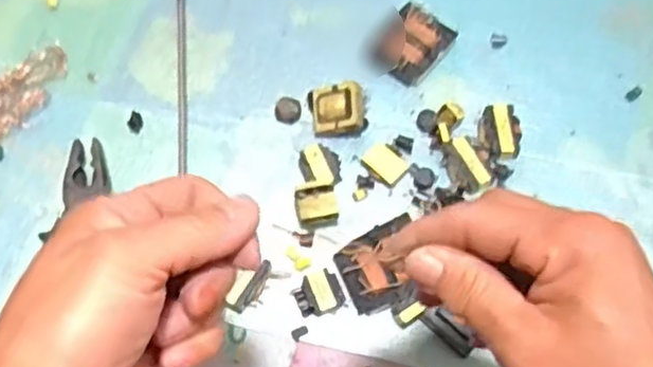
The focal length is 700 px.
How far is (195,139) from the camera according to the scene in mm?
541

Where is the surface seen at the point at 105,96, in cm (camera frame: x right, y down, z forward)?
(-17.2, -6.7, 55.3)

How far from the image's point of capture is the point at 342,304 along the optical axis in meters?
0.483

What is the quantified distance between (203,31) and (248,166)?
0.129 meters

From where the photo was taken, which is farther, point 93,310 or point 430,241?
point 430,241

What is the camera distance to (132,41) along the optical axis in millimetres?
576

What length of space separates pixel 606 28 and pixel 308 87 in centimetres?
24.9

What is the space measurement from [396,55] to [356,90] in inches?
2.16

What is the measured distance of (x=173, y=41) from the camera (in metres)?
0.576

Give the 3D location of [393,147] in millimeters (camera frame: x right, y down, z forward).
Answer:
(50, -27, 527)

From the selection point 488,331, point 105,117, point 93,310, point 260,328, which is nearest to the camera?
point 93,310

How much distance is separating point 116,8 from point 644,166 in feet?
1.437

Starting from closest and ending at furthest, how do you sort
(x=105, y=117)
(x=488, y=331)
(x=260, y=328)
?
(x=488, y=331) → (x=260, y=328) → (x=105, y=117)

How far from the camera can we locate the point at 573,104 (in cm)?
54.4

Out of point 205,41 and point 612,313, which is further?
point 205,41

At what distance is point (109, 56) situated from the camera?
56.9cm

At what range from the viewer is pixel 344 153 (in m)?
0.529

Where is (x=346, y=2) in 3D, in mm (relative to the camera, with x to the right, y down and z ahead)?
(17, -151, 586)

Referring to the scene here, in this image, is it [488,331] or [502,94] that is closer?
[488,331]

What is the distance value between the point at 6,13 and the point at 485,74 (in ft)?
1.293

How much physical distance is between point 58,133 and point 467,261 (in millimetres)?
384

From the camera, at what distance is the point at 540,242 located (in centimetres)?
24.5

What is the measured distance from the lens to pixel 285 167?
1.731 ft
